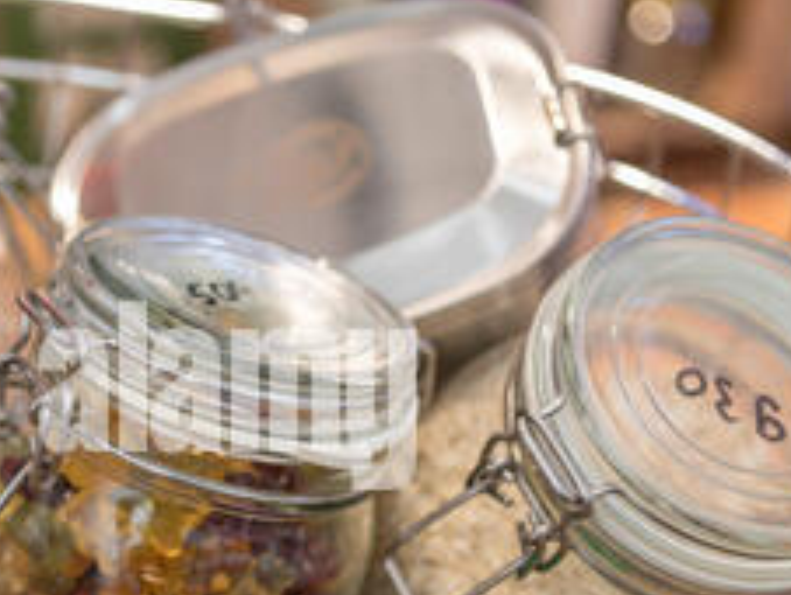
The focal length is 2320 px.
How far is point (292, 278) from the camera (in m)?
0.553
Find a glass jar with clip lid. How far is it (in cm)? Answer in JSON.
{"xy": [645, 495], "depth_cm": 52.6}
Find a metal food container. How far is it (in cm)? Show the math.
Location: (369, 159)
Opposite edges: (75, 138), (593, 180)
Span in the image = √((593 − 75)² + (180 − 138)²) = 520 px
Actual span ≈ 14.4 cm
Depth = focal length × actual span ÷ span in the image = 2320 × 14.4 ÷ 520 = 64.2 cm
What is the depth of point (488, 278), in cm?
60.1
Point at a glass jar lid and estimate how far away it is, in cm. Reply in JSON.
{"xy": [726, 411], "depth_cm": 55.8}
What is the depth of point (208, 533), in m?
0.539
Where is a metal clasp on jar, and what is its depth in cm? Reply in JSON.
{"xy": [8, 418], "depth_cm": 51.4}
